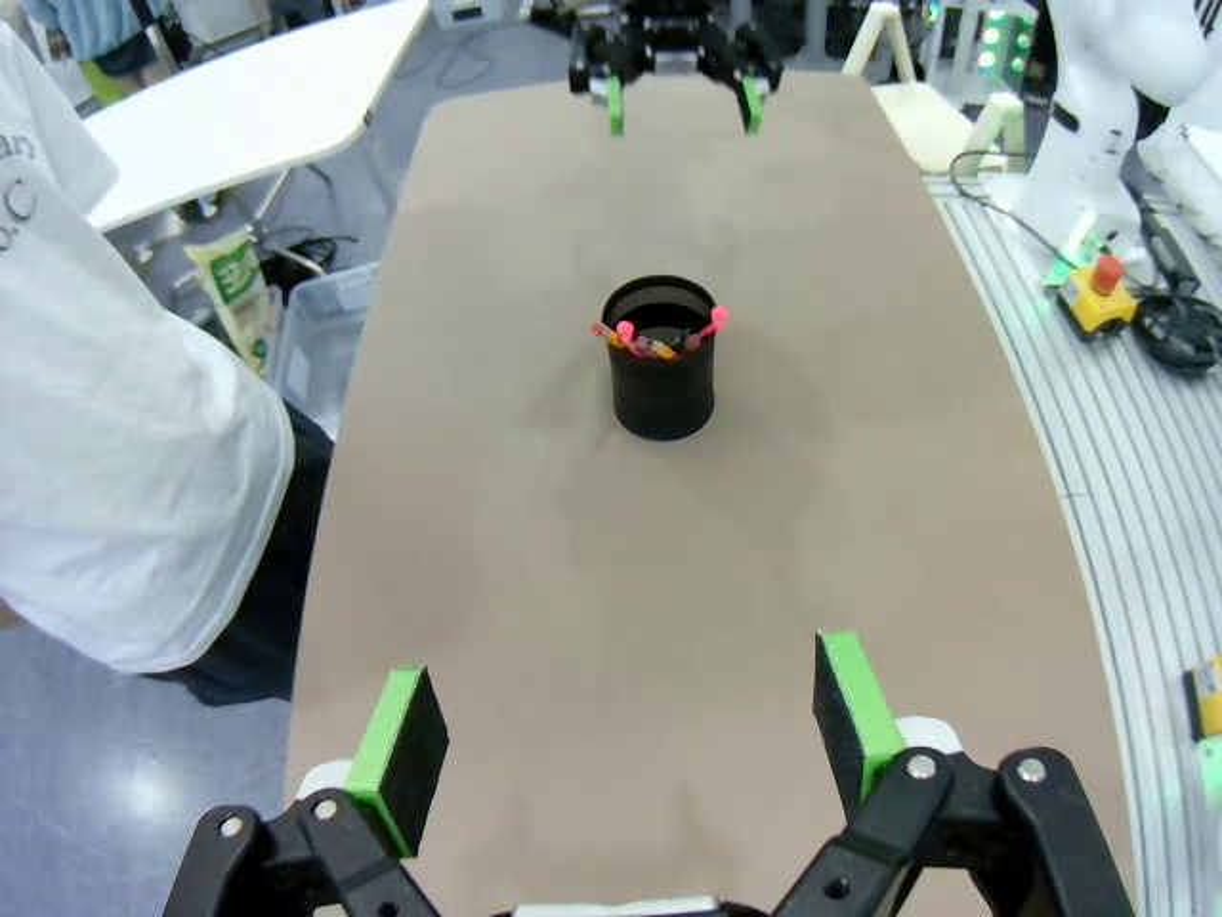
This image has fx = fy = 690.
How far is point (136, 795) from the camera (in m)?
1.28
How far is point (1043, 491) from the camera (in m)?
0.49
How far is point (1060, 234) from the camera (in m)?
0.75
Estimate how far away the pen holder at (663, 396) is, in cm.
52.4
